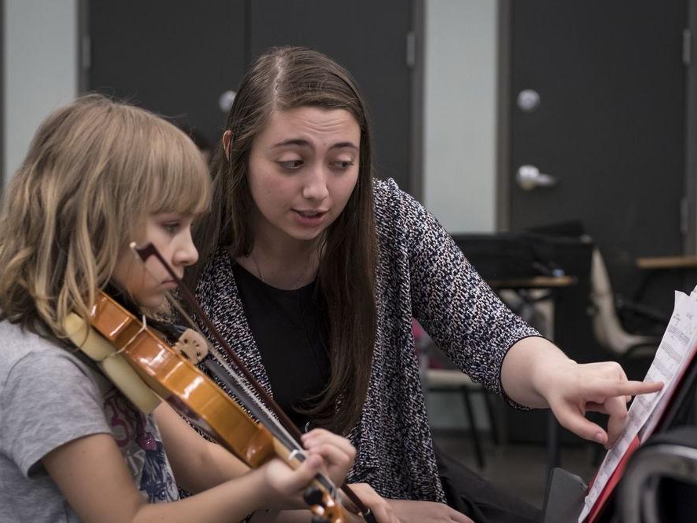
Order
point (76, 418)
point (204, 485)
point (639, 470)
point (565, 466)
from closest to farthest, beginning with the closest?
point (639, 470), point (76, 418), point (204, 485), point (565, 466)

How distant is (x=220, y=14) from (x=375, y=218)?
3419 millimetres

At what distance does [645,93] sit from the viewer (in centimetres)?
441

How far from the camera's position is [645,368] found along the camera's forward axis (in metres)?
4.08

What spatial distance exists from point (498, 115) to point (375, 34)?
26.8 inches

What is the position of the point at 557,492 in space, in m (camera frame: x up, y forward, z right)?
(-0.26, 1.13, 0.24)

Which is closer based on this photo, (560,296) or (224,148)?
(224,148)

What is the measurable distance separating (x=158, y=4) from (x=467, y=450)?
2.54 meters

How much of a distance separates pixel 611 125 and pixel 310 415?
11.0 feet

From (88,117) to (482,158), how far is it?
11.7 feet

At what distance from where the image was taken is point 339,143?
53.4 inches

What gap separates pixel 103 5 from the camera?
4.77m

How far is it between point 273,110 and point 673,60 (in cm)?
346

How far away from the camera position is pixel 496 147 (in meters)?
4.53

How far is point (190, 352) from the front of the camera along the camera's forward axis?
1.04m

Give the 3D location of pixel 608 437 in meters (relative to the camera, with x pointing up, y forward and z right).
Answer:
(-0.18, 1.03, 0.27)

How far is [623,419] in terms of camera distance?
3.36 ft

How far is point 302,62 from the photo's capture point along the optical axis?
1438 mm

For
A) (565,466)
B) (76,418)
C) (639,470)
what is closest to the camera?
(639,470)

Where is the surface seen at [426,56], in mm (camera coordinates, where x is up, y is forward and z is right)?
(949, 4571, 362)

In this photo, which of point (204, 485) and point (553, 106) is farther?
point (553, 106)

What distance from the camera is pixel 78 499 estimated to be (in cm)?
97
